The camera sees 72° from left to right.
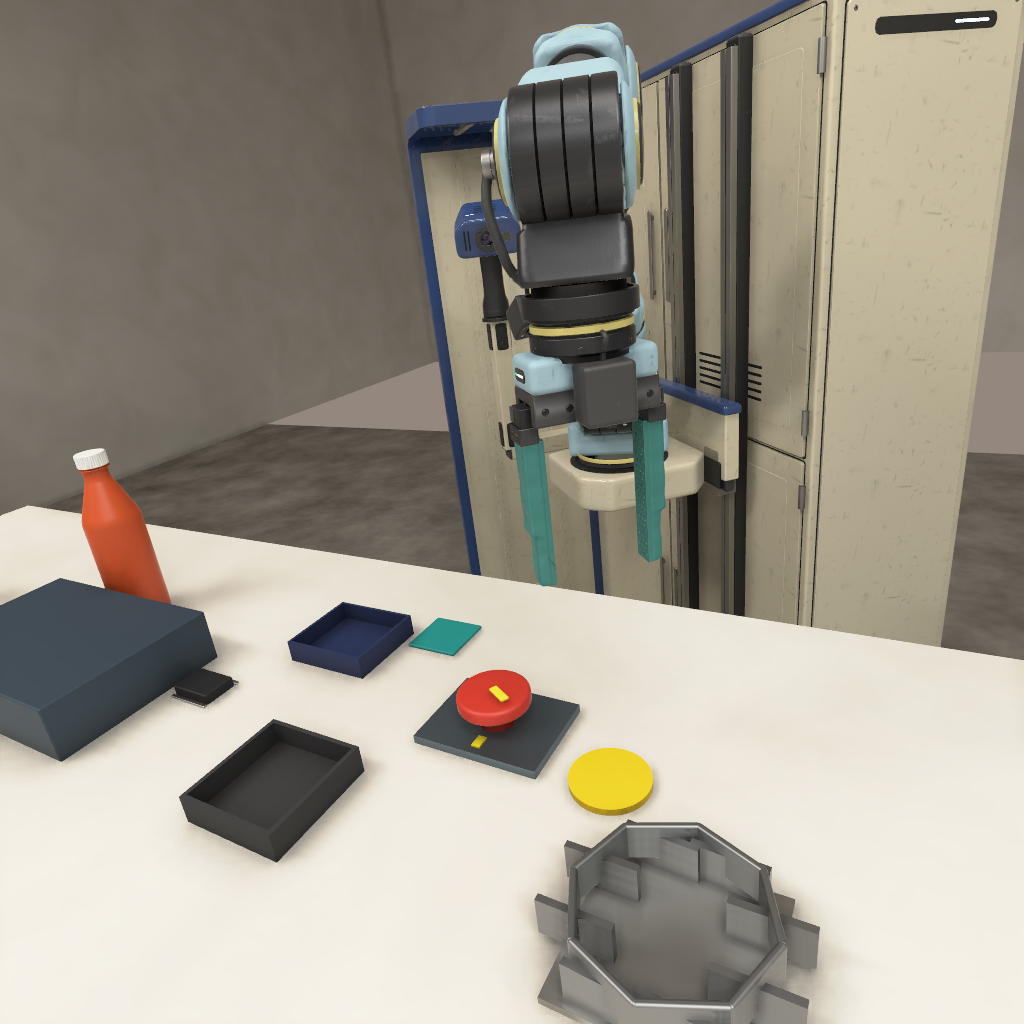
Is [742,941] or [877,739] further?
[877,739]

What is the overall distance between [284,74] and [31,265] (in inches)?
107.02

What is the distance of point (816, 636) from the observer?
69.9cm

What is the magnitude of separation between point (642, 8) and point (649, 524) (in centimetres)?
646.8

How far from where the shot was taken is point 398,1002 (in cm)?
40.9

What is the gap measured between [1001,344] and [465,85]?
4.99 m

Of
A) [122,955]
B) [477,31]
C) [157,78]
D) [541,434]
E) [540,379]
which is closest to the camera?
[540,379]

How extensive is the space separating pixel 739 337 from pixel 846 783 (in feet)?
2.02

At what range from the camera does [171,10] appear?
474.8cm

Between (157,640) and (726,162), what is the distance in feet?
2.84

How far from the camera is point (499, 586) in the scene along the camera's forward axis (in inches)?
34.36

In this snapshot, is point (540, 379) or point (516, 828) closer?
point (540, 379)

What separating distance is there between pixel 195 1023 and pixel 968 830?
0.51 meters

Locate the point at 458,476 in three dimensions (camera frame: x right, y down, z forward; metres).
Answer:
(-0.118, -0.078, 1.544)

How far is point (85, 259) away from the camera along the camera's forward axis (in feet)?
14.45

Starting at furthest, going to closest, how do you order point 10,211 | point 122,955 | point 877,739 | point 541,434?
point 10,211 → point 541,434 → point 877,739 → point 122,955

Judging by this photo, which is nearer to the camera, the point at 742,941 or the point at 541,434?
the point at 742,941

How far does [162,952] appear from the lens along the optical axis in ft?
1.50

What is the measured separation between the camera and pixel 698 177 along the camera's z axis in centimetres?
98.9

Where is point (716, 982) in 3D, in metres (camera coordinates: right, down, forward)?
(0.109, 0.252, 0.375)

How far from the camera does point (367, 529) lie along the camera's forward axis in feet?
11.09

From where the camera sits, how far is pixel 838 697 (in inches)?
24.08

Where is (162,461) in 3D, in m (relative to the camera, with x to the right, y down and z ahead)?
(-2.486, -0.359, 4.983)
